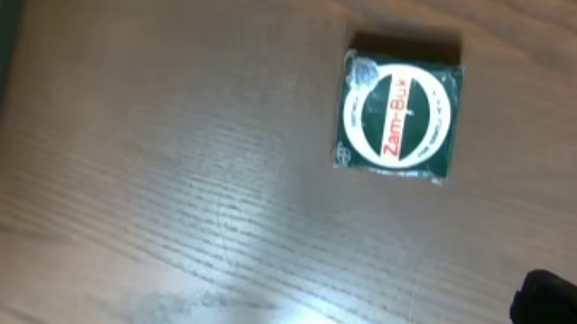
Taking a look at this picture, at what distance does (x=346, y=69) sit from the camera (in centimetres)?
29.9

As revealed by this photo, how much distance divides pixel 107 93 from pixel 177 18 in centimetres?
6.6

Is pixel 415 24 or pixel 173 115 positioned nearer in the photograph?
pixel 415 24

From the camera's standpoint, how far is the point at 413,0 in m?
0.309

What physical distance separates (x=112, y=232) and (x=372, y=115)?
184 mm

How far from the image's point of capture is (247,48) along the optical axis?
1.062 feet

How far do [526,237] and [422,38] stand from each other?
0.423 ft

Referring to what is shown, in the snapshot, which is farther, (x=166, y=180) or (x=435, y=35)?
(x=166, y=180)

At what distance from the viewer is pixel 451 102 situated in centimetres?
29.7

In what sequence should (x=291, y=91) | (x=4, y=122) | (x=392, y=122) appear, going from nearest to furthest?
(x=392, y=122) < (x=291, y=91) < (x=4, y=122)

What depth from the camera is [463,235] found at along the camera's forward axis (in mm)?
339

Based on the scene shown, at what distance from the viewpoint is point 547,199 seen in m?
0.329

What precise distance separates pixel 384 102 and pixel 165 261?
0.568ft

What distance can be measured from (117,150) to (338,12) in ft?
0.527

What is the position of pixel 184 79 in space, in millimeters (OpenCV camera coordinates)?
(-64, -50, 332)

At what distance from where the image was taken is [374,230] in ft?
1.127

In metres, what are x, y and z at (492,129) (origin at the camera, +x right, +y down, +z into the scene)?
(0.114, -0.019, 0.323)

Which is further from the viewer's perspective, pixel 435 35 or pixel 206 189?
pixel 206 189

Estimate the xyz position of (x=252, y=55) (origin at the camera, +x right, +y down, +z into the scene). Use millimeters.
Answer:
(-22, -63, 325)

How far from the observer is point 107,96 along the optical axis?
339 millimetres

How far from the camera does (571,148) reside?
0.321 metres

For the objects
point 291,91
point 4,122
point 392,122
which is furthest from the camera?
point 4,122

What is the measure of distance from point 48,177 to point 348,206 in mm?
194
